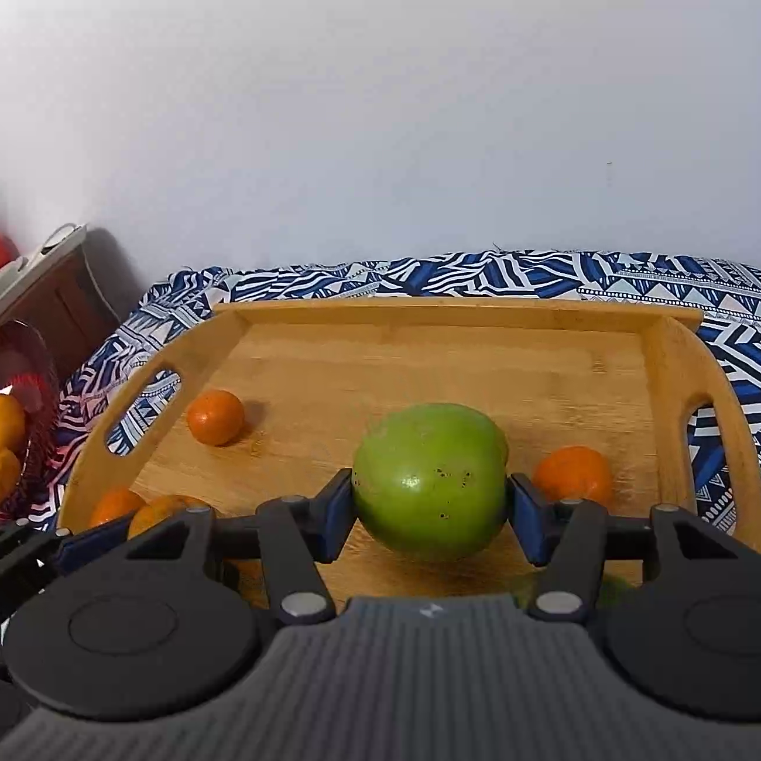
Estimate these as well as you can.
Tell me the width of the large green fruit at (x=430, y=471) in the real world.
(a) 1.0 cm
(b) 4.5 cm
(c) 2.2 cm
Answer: (b)
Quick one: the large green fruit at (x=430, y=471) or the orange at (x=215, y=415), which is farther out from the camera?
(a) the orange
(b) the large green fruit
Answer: (a)
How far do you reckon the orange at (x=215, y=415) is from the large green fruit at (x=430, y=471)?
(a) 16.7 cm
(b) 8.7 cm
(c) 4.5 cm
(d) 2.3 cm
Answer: (a)
